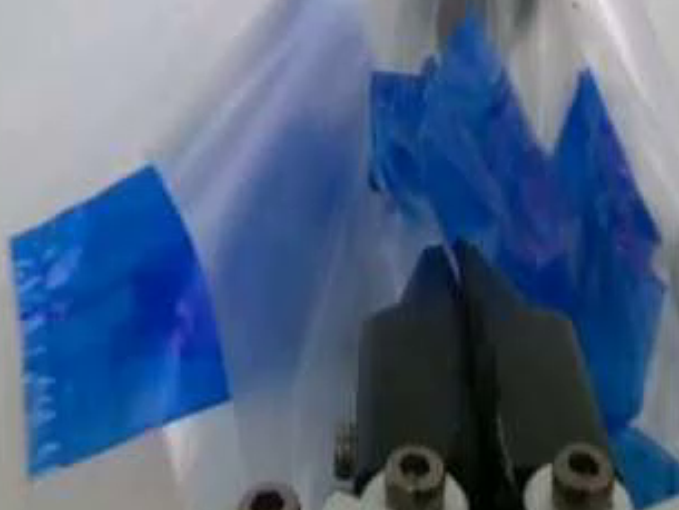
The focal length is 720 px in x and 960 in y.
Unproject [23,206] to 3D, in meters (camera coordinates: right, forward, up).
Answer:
(-0.097, 0.231, 0.011)

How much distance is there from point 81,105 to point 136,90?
18 millimetres

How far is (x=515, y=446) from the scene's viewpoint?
9.3cm

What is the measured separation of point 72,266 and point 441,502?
167mm

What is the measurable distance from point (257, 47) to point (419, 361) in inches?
6.72

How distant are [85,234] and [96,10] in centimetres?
5.3

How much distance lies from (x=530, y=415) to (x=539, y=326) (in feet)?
0.071

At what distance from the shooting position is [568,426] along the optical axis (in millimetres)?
96

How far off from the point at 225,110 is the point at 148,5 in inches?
1.45

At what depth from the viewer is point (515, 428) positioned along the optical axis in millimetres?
95

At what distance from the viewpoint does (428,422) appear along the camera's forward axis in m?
0.099

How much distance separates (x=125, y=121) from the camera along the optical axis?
0.242 meters

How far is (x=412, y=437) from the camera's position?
97 millimetres

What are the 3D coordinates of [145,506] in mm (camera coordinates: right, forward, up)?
(-71, 270, -70)

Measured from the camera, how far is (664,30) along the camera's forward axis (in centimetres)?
38.3

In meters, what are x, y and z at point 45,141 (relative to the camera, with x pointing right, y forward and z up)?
(-0.091, 0.231, 0.026)

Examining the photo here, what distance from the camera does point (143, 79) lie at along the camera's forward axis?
24.3cm

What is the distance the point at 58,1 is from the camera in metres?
0.226
